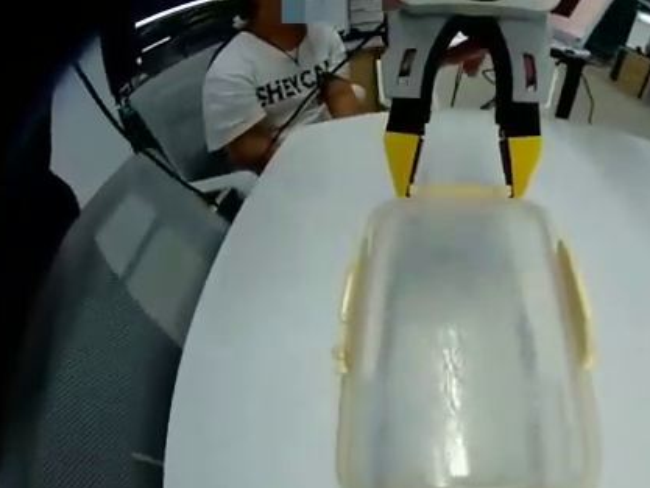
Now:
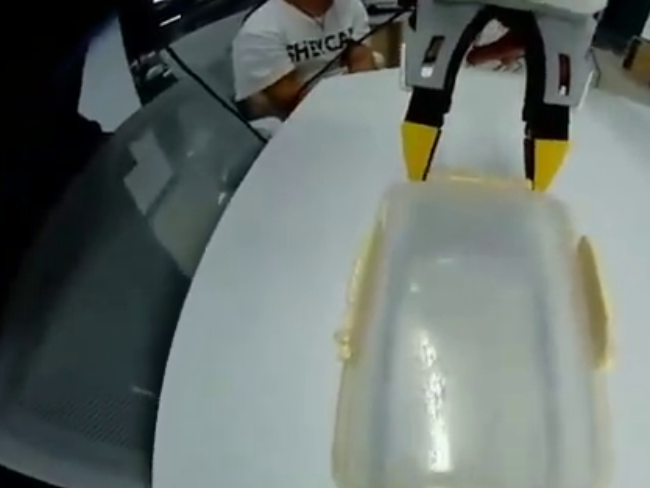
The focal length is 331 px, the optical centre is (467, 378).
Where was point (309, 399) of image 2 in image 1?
out of view
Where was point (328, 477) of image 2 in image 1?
out of view
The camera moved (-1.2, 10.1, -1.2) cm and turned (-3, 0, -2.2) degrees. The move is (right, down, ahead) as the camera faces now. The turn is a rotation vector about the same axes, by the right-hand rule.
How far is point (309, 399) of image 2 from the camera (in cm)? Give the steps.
Same point in image 1: out of view, so can't triangulate
Estimated depth ≈ 19.1 cm
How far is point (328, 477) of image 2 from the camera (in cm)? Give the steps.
Same point in image 1: out of view, so can't triangulate
Estimated depth ≈ 17.6 cm
